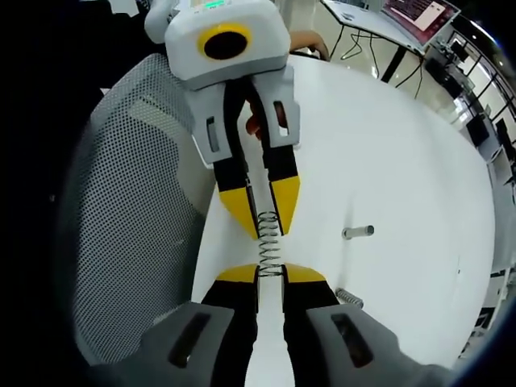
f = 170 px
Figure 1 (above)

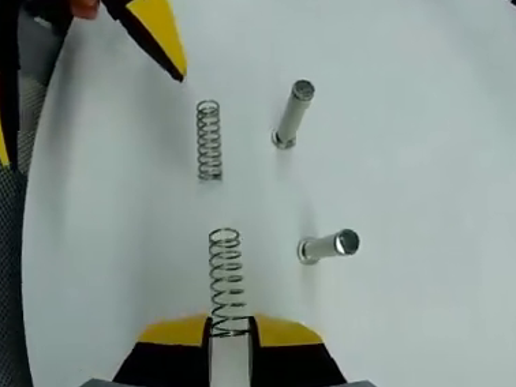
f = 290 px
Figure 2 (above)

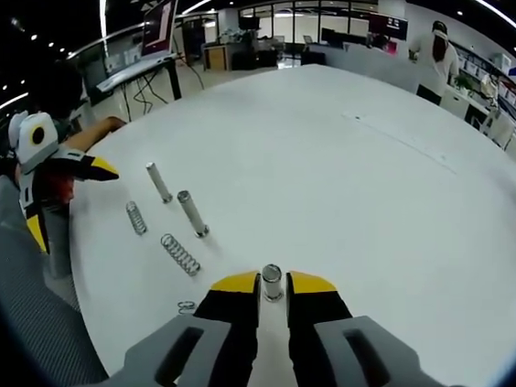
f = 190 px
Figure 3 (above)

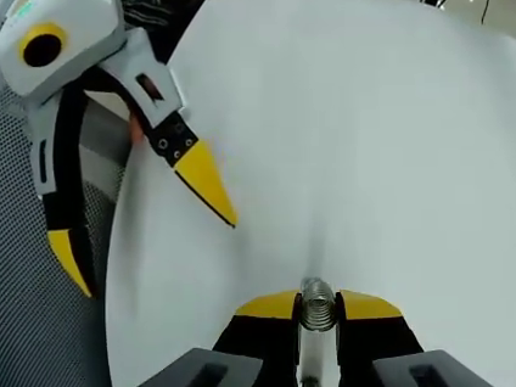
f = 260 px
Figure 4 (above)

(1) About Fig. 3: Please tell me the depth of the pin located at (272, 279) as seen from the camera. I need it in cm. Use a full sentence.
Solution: The pin located at (272, 279) has a depth from the camera of 11.7 centimeters.
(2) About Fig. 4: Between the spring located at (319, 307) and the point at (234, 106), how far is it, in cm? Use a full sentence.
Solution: Taking depth into account, the point at (234, 106) and the spring located at (319, 307) are 19.8 centimeters apart.
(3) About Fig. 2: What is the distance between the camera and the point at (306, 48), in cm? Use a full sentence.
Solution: The estimated depth of the point at (306, 48) from the camera is 22.3 centimeters.
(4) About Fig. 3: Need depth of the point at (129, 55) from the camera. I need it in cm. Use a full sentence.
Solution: Seen from the camera, the point at (129, 55) lies at a depth of 310.4 centimeters.
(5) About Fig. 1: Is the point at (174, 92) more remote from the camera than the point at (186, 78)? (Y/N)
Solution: Y
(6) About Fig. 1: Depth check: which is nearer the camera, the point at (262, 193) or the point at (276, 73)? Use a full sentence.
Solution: Of the point at (262, 193) and the point at (276, 73), the lower depth value goes to the point at (276, 73).
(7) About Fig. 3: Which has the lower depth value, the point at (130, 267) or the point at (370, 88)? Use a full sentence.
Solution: Of the point at (130, 267) and the point at (370, 88), the shallower in depth is the point at (130, 267).
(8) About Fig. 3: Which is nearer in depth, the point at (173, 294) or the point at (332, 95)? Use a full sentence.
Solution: When the point at (173, 294) and the point at (332, 95) are compared by distance to the camera, the closer is the point at (173, 294).
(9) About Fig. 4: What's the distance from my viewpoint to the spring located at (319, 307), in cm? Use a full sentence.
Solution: The range from the camera to the spring located at (319, 307) is 10.4 centimeters.
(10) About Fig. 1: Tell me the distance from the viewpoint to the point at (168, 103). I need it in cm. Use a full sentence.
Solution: Seen from the camera, the point at (168, 103) lies at a depth of 16.2 centimeters.
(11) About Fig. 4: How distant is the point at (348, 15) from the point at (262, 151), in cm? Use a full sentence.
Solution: The straight-line distance between the point at (262, 151) and the point at (348, 15) is 23.0 centimeters.
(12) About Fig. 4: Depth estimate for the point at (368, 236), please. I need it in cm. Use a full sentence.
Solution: The photo places the point at (368, 236) at a depth of 18.6 centimeters.
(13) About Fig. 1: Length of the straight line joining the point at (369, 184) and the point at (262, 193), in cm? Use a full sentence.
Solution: Going straight from the point at (369, 184) to the point at (262, 193) covers 16.6 centimeters.
